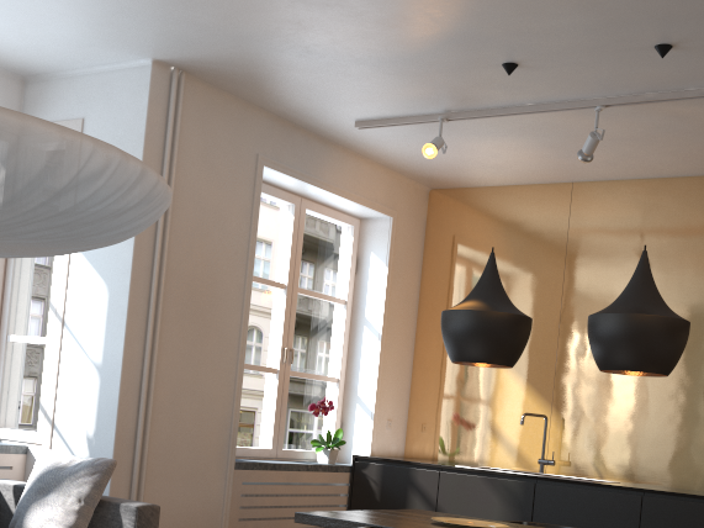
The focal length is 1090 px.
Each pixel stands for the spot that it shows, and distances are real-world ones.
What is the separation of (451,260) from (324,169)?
135 centimetres

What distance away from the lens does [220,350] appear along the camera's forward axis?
19.5 feet

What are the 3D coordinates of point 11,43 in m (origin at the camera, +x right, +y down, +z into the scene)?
(-1.68, -1.08, 5.47)

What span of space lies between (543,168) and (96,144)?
498cm

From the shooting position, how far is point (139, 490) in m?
5.36

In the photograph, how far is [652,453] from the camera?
6.67 m

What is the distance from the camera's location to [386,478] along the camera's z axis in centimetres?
684

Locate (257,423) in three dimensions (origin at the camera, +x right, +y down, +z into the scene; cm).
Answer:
(-451, 757, 5125)

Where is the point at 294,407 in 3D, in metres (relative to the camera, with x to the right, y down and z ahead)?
(-2.82, 6.99, 52.78)

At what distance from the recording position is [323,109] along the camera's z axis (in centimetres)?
613

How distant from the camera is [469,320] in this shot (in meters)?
4.83

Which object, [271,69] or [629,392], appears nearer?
[271,69]

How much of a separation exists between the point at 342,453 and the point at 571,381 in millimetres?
1589

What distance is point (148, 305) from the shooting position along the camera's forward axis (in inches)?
215

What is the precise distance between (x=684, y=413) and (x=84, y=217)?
4967 millimetres

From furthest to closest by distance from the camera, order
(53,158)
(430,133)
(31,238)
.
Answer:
(430,133)
(31,238)
(53,158)

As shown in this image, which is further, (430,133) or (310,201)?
(310,201)

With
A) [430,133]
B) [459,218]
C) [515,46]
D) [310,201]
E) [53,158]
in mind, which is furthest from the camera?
[459,218]

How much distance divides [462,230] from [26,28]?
345cm

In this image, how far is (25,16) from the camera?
200 inches

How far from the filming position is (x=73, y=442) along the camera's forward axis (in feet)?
17.7

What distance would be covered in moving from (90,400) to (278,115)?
6.53 ft
